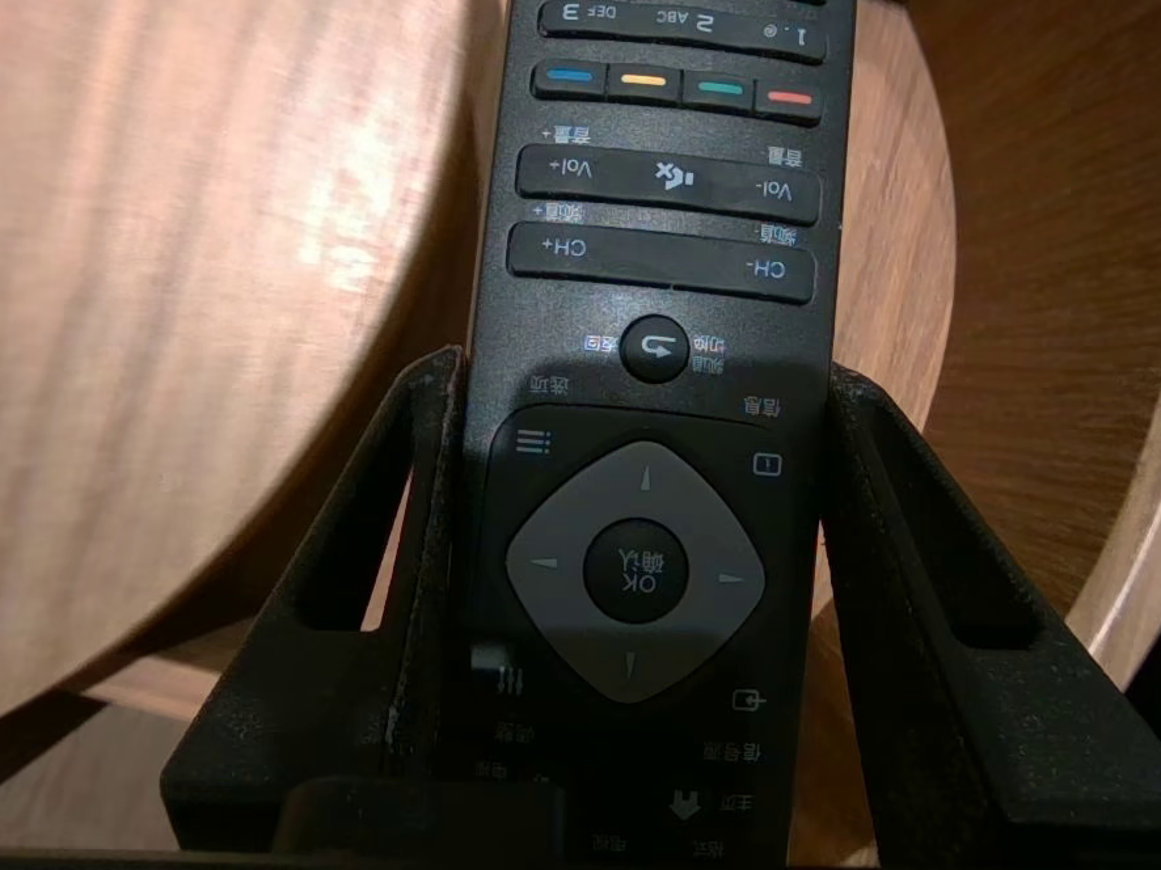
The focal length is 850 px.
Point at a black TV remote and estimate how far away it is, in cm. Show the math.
Location: (668, 167)
Edges: (470, 373), (823, 402)
Size in the image = √((823 − 470)² + (402 − 373)²) = 354 px
Real size ≈ 3.9 cm
Distance from the camera = focal length × real size ÷ size in the image = 850 × 3.9 ÷ 354 = 9.4 cm
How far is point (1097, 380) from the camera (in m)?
0.207
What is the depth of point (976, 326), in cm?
27.0
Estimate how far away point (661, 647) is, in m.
0.085
